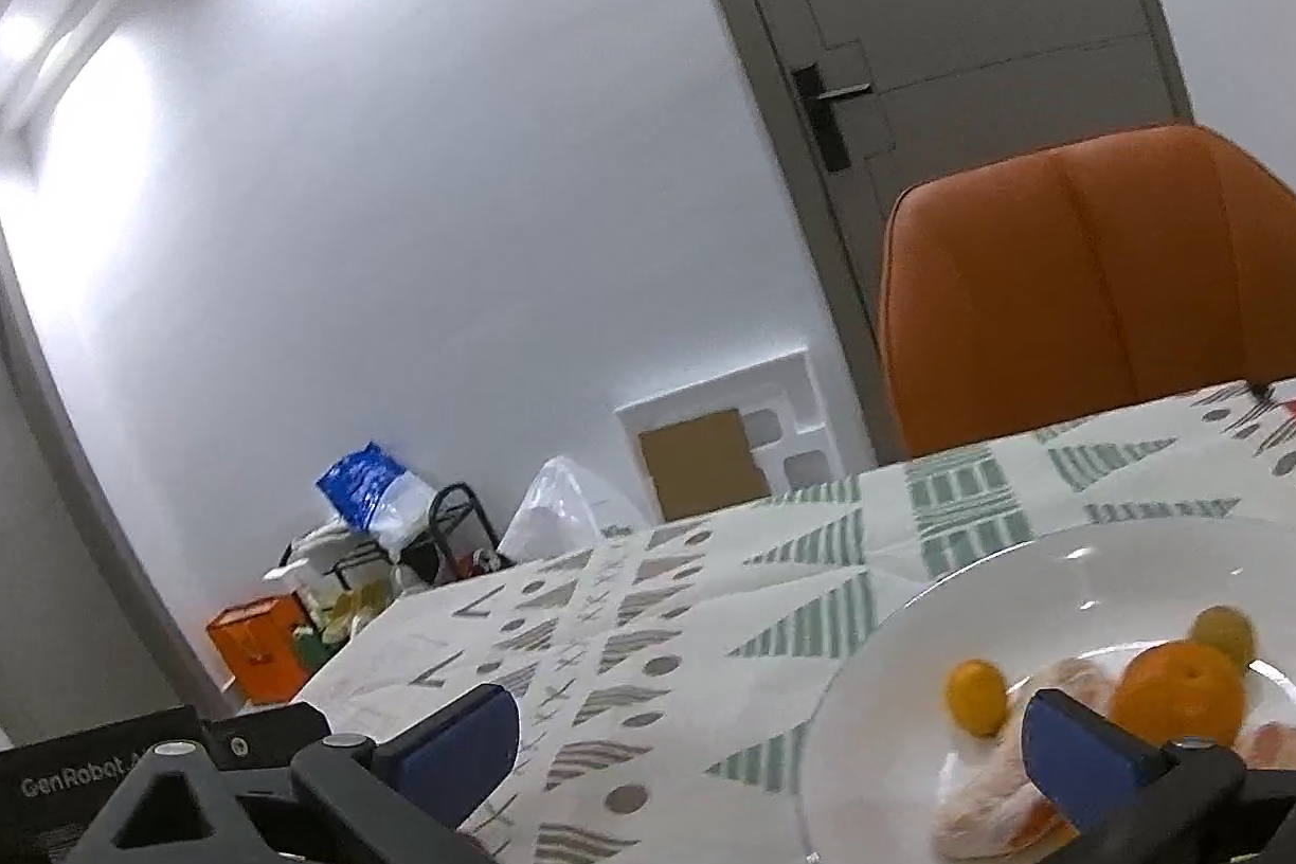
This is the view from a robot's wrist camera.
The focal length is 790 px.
* **the greenish round fruit at (1226, 636) depth:** 9.1 inches
* **the white plate depth:** 11.5 inches
* **the orange chair depth:** 26.9 inches
* **the small yellow fruit at (974, 698) depth:** 10.3 inches
* **the white plate at (956, 621) / the greenish round fruit at (1226, 636) distance:** 4.1 inches
